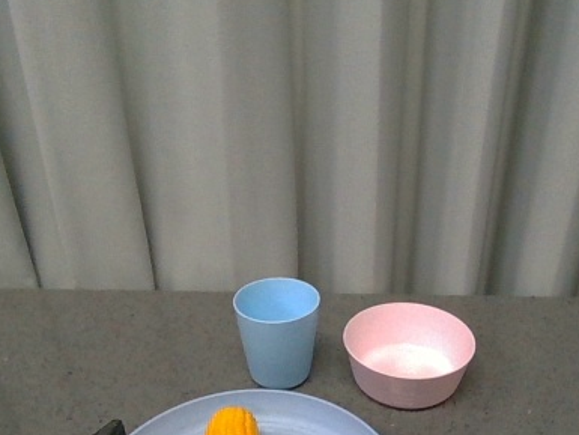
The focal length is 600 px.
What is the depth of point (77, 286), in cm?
71.8
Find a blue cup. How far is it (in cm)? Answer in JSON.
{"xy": [277, 309], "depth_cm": 57.0}
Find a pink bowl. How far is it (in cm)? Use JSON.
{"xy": [411, 349], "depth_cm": 59.5}
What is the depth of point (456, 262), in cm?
69.8
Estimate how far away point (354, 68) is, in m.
0.59
